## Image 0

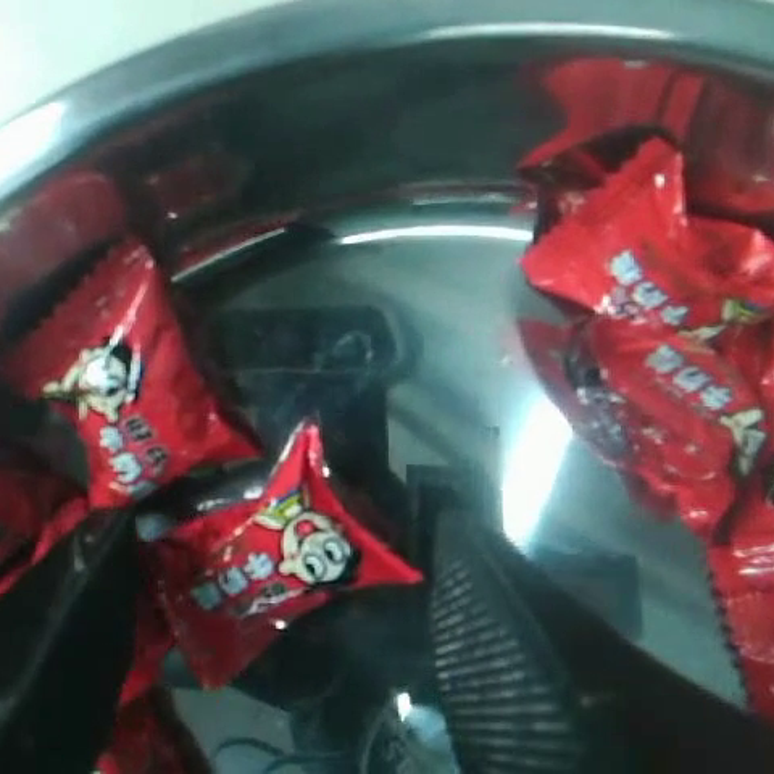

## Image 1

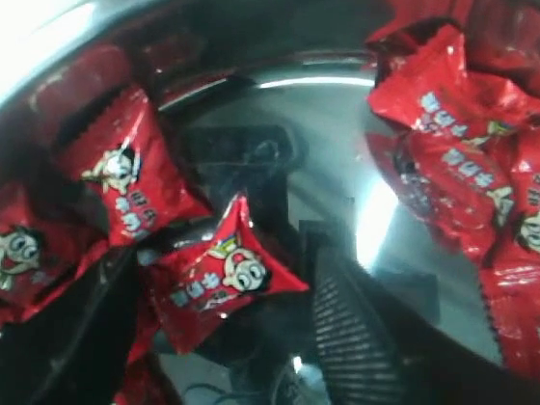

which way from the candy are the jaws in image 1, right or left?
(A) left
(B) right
B
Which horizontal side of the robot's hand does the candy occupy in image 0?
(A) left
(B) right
A
